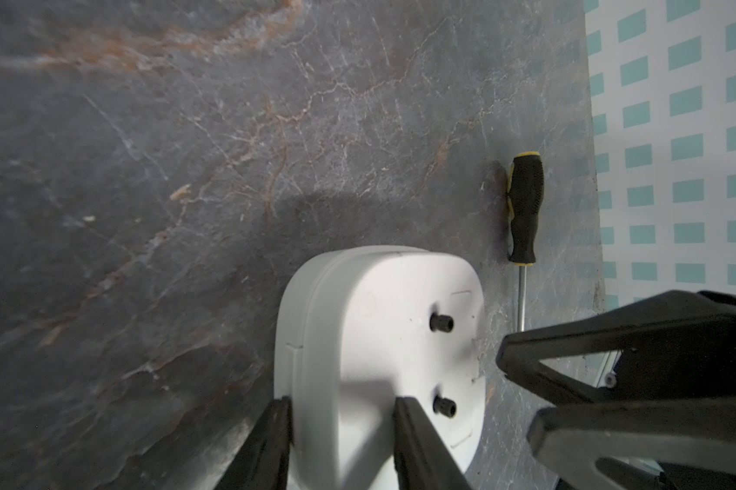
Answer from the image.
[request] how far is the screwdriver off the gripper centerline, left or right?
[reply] 14.3 cm to the right
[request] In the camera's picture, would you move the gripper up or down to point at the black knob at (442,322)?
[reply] up
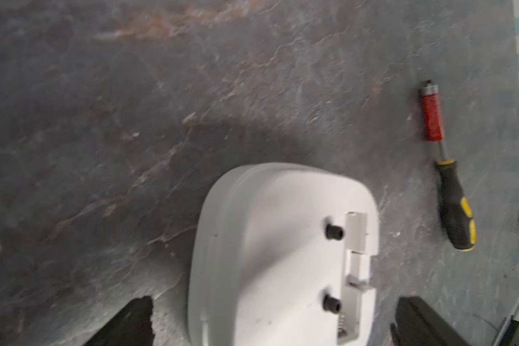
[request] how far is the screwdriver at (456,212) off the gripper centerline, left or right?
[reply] 17.6 cm to the right
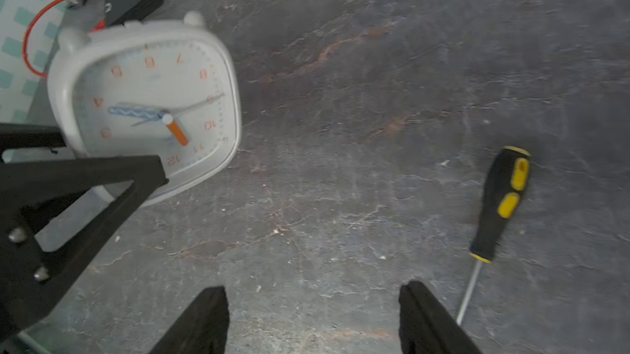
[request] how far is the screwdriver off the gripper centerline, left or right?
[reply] 14.6 cm to the right
